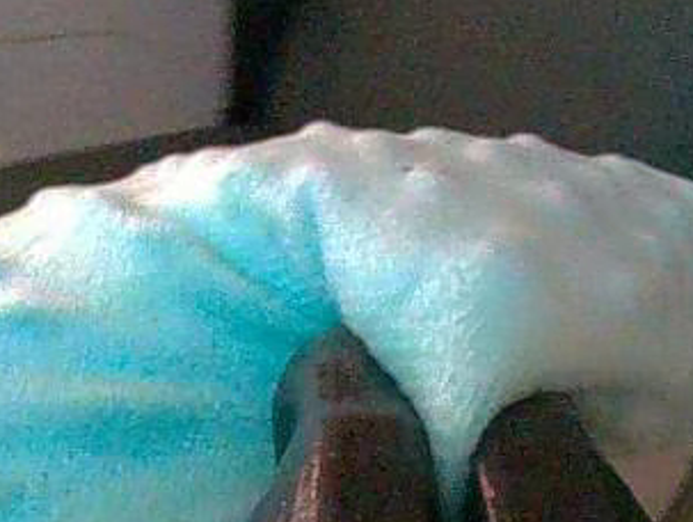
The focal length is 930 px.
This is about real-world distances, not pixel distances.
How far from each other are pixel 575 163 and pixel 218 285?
0.06 meters

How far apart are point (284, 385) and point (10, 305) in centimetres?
3.5

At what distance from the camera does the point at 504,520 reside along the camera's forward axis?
0.216 ft

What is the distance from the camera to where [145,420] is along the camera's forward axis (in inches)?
3.92

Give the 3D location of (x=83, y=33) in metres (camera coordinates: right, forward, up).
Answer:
(-0.272, 0.968, 0.235)

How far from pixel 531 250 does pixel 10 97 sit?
93.2cm

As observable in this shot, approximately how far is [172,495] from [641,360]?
0.166ft

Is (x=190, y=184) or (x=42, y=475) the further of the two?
(x=190, y=184)

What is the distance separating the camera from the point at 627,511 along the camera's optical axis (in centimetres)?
7.0

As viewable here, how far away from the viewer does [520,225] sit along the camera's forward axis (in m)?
0.10

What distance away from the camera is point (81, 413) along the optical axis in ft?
0.32

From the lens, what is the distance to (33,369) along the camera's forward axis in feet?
0.33

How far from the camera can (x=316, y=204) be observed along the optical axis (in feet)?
0.36

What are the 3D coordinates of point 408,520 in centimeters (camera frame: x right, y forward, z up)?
(0.4, 6.5, -1.8)

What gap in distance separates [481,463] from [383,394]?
0.01 meters

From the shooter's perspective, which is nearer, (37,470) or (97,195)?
(37,470)

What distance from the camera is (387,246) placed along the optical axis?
0.10 metres

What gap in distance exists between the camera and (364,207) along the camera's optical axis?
0.11 m

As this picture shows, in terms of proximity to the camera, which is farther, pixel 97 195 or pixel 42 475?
pixel 97 195

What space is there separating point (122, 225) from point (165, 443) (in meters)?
0.03

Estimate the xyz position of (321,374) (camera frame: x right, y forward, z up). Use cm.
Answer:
(-0.2, 8.6, -1.0)
